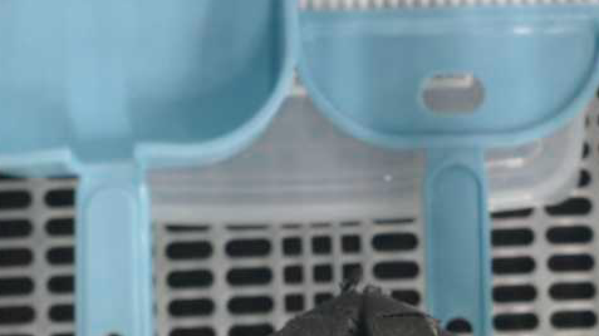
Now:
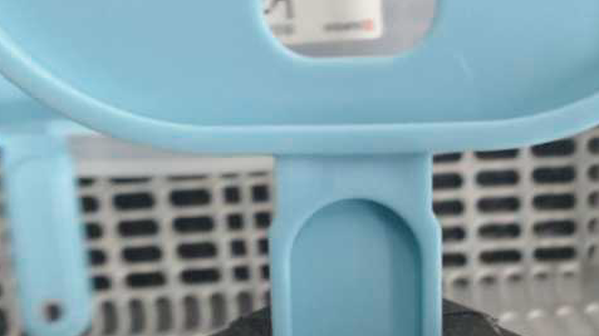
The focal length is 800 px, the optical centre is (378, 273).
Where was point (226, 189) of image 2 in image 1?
[288, 269]
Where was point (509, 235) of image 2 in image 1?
[584, 323]
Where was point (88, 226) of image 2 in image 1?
hidden
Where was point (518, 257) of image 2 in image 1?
out of view
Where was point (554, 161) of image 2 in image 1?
out of view
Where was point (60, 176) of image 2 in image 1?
[140, 205]
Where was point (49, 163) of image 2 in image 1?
[126, 192]
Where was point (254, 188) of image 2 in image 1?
[316, 268]
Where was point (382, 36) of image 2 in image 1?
[472, 85]
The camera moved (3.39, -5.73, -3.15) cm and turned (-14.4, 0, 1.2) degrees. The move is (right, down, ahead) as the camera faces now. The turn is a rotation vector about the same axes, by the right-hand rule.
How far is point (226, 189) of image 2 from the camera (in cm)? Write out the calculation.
Match in image 1: (288, 269)
Lens distortion: small
With the camera's turn undone = (288, 269) rotated by (14.4, 0, -1.2) degrees = (283, 65)
Disparity in y = 65 - 189 = -124 px
Pixels from centre = 65 - 273 = -208 px
Depth = (focal length * move down - pixels from centre * move ahead) / disparity = (800 * (-5.73) - (-208) * (-3.15)) / (-124) = (-4584 - 655.2) / (-124) = -5239.2 / (-124) = 42.3 cm
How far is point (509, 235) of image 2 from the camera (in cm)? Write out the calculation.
Match in image 1: (584, 323)
Lens distortion: small
With the camera's turn undone = (584, 323) rotated by (14.4, 0, -1.2) degrees = (586, 116)
Disparity in y = 116 - 235 = -119 px
Pixels from centre = 116 - 273 = -157 px
Depth = (focal length * move down - pixels from centre * move ahead) / disparity = (800 * (-5.73) - (-157) * (-3.15)) / (-119) = (-4584 - 494.55) / (-119) = -5078.55 / (-119) = 42.7 cm
